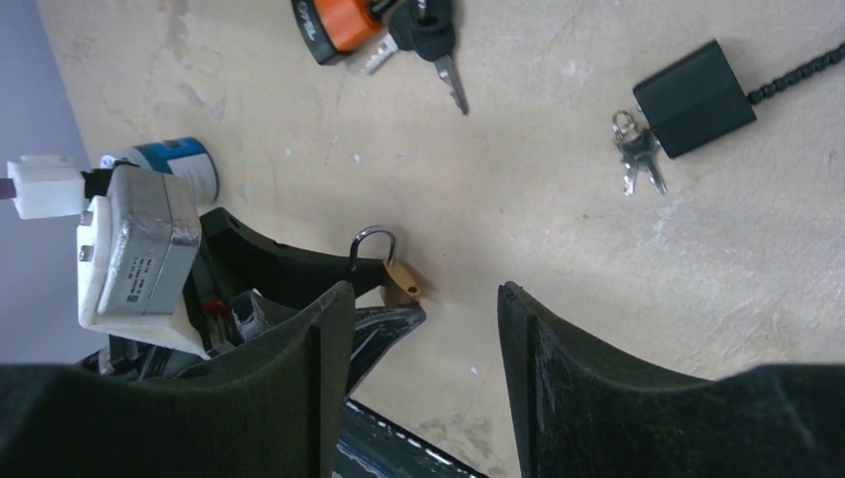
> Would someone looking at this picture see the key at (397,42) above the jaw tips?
Yes.
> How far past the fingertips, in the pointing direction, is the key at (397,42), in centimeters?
15.3 cm forward.
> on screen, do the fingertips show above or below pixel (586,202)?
In the picture, the fingertips are below pixel (586,202).
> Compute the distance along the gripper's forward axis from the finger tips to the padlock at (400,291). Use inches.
The padlock at (400,291): 2.6 in.
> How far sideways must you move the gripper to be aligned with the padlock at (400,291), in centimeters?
Roughly 1.8 cm to the left for the padlock at (400,291).
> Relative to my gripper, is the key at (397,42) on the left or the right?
That's left.
